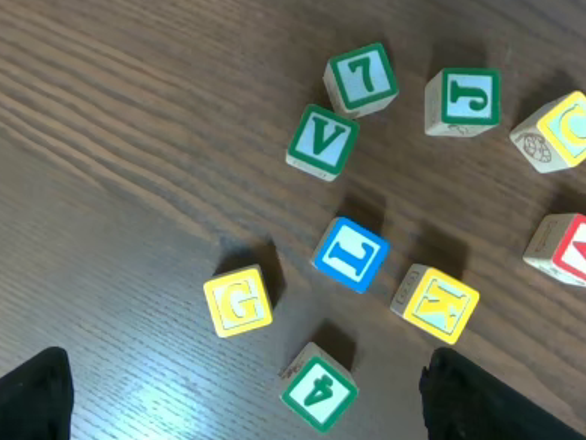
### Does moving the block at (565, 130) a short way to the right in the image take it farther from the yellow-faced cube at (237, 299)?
yes

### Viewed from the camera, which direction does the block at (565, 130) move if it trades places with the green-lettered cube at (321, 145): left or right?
left

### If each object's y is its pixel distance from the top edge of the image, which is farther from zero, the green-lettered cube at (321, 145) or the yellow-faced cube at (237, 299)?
the yellow-faced cube

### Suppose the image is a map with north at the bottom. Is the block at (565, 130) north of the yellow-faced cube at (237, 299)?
no

